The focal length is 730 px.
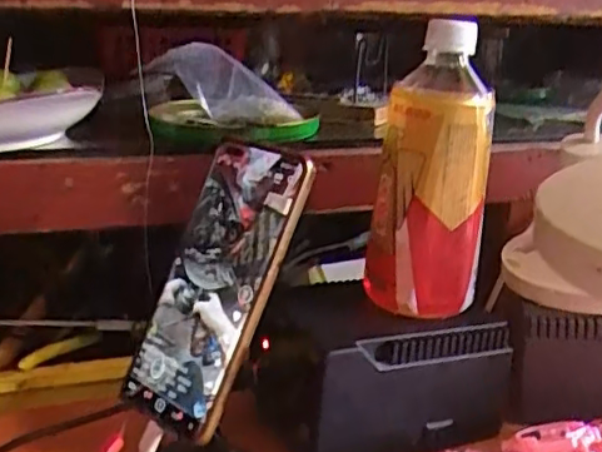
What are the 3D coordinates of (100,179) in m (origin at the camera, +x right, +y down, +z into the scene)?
(-0.135, -0.031, 0.501)

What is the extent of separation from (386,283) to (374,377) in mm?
70

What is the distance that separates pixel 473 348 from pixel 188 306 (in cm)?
18.3

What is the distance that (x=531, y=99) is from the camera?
813mm

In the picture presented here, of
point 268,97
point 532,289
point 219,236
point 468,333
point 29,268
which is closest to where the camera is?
point 219,236

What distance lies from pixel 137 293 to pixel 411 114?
0.371 meters

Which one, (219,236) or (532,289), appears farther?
(532,289)

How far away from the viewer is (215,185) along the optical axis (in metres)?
0.436

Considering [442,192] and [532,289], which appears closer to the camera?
[442,192]

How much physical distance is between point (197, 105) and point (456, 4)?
0.220m

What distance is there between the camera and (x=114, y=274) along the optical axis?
2.257 ft

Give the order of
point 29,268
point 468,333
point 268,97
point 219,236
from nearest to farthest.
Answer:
point 219,236
point 468,333
point 268,97
point 29,268

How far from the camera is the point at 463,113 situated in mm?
439

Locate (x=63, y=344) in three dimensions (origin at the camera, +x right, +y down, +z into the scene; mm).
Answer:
(-193, 97, 600)

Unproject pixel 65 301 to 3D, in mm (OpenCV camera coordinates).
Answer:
(-234, 75, 738)

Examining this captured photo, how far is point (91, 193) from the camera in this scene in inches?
19.61

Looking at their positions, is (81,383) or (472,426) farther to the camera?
(81,383)

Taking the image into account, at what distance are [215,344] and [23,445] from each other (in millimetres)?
156

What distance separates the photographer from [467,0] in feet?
1.828

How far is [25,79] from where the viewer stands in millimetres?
560

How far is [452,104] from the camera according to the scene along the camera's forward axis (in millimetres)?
447

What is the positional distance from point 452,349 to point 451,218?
0.083 metres

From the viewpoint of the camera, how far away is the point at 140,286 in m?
0.704
